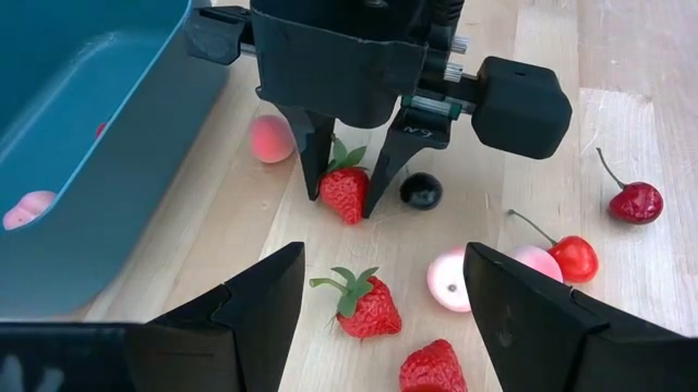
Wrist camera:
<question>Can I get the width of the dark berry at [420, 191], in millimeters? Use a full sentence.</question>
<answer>The real width of the dark berry at [420, 191] is roughly 25 mm.</answer>
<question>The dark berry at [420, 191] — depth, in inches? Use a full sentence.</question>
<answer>From where the picture was taken, the dark berry at [420, 191] is about 8.3 in away.</answer>
